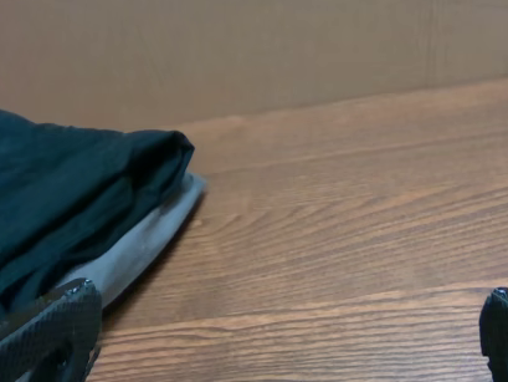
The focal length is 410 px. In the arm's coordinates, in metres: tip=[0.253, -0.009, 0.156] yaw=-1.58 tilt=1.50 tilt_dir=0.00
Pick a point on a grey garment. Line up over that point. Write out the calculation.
Grey garment: at (155, 239)
Where the gripper would land: below the image
Offset right in the image ≈ -0.133 m
Offset up in the image ≈ 0.191 m
Image right, in the arm's axes = (cos(yaw), sin(yaw)) = (cos(-1.58), sin(-1.58)) = (-0.009, -1.000)
Image up, in the arm's axes = (-sin(yaw), cos(yaw)) = (1.000, -0.009)
Move = offset right × image right + offset up × image up = -0.133 × (-0.009, -1.000) + 0.191 × (1.000, -0.009) = (0.192, 0.131) m
Goal = tip + move = (0.253, -0.009) + (0.192, 0.131) = (0.445, 0.122) m
Length of the move = √(0.192² + 0.131²) = 0.232 m
Lined up already (within 0.02 m)? 0.232 ≥ 0.02, so no
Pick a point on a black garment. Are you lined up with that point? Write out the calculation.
Black garment: at (8, 194)
Where the gripper would land: below the image
Offset right in the image ≈ -0.230 m
Offset up in the image ≈ 0.184 m
Image right, in the arm's axes = (cos(yaw), sin(yaw)) = (cos(-1.58), sin(-1.58)) = (-0.009, -1.000)
Image up, in the arm's axes = (-sin(yaw), cos(yaw)) = (1.000, -0.009)
Move = offset right × image right + offset up × image up = -0.230 × (-0.009, -1.000) + 0.184 × (1.000, -0.009) = (0.186, 0.228) m
Goal = tip + move = (0.253, -0.009) + (0.186, 0.228) = (0.439, 0.219) m
Length of the move = √(0.186² + 0.228²) = 0.294 m
Lined up (within 0.02 m)? 0.294 ≥ 0.02, so no
